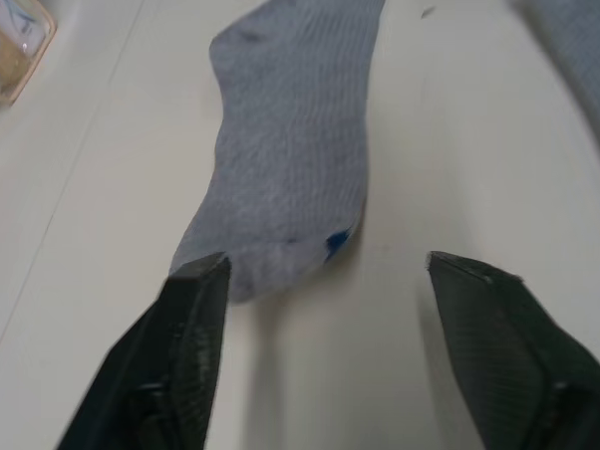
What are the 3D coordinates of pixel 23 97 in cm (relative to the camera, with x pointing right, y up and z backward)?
(-25.3, 11.7, -35.4)

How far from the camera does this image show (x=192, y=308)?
68 millimetres

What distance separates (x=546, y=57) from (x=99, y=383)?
17.4 centimetres

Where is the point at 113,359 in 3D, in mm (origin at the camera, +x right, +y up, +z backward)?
(-29, -21, -61)

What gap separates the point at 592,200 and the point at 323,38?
0.137 m

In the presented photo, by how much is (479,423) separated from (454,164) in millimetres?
92

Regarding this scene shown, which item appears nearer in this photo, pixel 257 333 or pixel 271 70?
pixel 257 333

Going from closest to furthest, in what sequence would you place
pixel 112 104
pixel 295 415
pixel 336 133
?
pixel 295 415 < pixel 336 133 < pixel 112 104

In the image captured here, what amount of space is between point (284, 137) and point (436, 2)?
103mm

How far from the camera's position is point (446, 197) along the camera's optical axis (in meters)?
0.137

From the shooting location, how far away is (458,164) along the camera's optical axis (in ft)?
0.463

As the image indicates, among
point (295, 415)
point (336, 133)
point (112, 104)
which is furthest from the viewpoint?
point (112, 104)

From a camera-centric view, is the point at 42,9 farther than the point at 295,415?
Yes

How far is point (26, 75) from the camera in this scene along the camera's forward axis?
0.354 meters

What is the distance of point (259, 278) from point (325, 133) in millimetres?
71

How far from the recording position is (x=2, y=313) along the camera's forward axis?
22.7cm

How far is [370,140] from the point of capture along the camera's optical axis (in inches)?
6.30

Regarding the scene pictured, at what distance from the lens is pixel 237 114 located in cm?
17.9

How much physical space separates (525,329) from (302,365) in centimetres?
8.2

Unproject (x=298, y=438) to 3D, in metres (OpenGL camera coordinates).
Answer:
(0.000, -0.066, -0.120)

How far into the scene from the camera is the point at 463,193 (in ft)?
0.444

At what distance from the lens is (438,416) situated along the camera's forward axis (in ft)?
0.319
